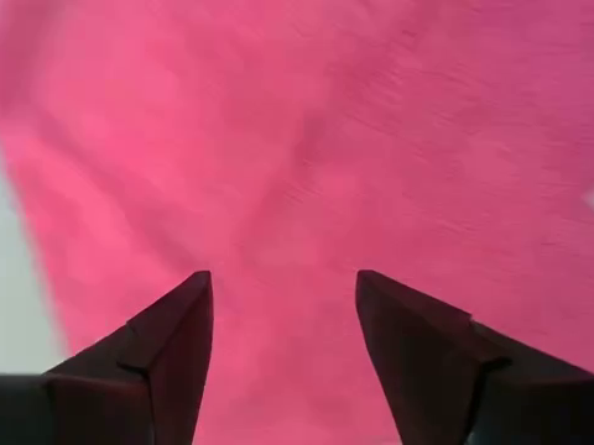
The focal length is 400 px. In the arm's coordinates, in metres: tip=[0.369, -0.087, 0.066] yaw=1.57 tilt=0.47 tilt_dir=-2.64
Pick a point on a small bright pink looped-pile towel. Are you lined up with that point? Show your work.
Small bright pink looped-pile towel: pixel (281, 142)
Spot straight below the gripper: (307, 278)
Offset right in the picture ≈ -0.010 m
Offset up in the picture ≈ 0.060 m
Picture right, in the arm's axes = (cos(yaw), sin(yaw)) = (cos(1.57), sin(1.57)) = (0.001, 1.000)
Picture up, in the arm's axes = (-sin(yaw), cos(yaw)) = (-1.000, 0.001)
Move = offset right · picture right + offset up · picture up = -0.010 · (0.001, 1.000) + 0.060 · (-1.000, 0.001) = (-0.060, -0.010) m
Goal = tip + move = (0.369, -0.087) + (-0.060, -0.010) = (0.309, -0.097) m
Distance to move = √((-0.060)² + (-0.010)²) = 0.061 m
Lined up (within 0.02 m)? 0.061 ≥ 0.02, so no
